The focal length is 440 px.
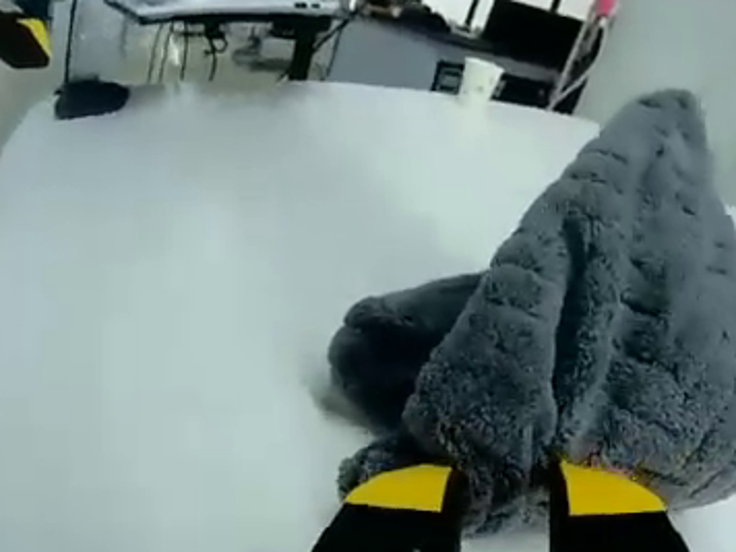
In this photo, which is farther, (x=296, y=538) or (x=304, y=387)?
(x=304, y=387)

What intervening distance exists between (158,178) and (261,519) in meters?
0.276

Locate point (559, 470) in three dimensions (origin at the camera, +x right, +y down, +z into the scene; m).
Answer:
(0.044, 0.049, 0.092)

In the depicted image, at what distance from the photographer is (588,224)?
0.380ft

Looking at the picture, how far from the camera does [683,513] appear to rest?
14.6 centimetres

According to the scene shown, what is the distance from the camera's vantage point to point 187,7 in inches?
14.59

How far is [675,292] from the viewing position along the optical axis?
0.350 feet

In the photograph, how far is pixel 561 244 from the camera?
11.7cm

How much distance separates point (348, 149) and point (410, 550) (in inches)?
16.08

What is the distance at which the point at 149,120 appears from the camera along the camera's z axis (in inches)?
16.45

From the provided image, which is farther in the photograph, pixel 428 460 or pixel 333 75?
pixel 333 75

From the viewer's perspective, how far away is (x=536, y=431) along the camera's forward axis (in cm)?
9.7

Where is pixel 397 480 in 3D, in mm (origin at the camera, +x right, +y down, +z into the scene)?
(5, 48, 96)

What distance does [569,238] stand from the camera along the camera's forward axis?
0.117 m

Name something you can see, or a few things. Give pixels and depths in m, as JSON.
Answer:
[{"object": "towel", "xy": [602, 331], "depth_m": 0.105}, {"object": "table", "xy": [116, 290], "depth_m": 0.217}]

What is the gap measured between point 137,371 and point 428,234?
0.735ft

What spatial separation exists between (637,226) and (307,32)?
2.185 ft

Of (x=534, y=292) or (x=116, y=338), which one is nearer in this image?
(x=534, y=292)
